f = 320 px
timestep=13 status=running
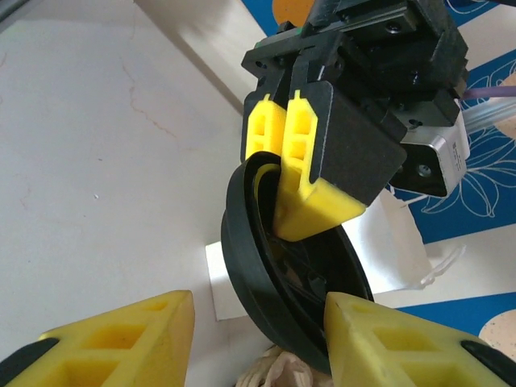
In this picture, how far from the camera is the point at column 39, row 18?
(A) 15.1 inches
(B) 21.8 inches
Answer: A
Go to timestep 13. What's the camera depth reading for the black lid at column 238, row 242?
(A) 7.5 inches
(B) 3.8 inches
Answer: B
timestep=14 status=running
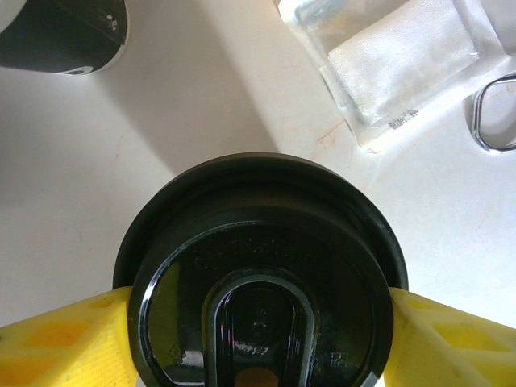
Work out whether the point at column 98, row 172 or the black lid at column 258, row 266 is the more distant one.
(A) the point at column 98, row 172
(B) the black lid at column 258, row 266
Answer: A
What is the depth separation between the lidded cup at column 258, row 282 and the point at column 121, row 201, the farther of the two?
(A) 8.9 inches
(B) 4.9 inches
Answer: B
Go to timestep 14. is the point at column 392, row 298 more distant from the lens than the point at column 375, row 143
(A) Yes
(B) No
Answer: B
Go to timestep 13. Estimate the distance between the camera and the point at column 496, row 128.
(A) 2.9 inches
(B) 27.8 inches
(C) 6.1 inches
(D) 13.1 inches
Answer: B
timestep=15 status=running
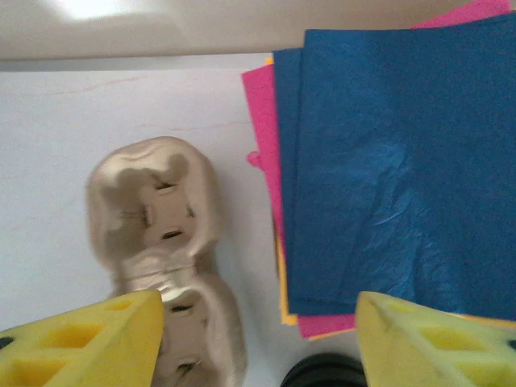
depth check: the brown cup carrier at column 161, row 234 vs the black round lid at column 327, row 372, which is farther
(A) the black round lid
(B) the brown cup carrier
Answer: B
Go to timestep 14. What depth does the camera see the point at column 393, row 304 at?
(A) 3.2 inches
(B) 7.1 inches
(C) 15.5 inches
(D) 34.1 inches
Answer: A
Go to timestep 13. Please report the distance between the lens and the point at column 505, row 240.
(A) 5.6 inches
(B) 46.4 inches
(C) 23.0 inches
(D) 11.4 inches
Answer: C
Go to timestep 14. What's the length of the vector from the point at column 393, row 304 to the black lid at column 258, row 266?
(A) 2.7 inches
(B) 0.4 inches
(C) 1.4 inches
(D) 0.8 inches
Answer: C
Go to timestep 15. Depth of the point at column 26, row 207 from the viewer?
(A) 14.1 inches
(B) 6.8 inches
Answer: A
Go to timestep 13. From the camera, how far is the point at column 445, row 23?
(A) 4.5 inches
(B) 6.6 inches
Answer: A
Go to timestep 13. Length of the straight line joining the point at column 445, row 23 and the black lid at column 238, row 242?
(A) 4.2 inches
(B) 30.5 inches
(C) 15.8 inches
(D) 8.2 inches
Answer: A
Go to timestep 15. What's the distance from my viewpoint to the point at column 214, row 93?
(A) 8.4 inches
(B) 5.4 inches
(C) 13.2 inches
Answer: C
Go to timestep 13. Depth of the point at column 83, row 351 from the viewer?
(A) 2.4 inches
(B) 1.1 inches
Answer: A
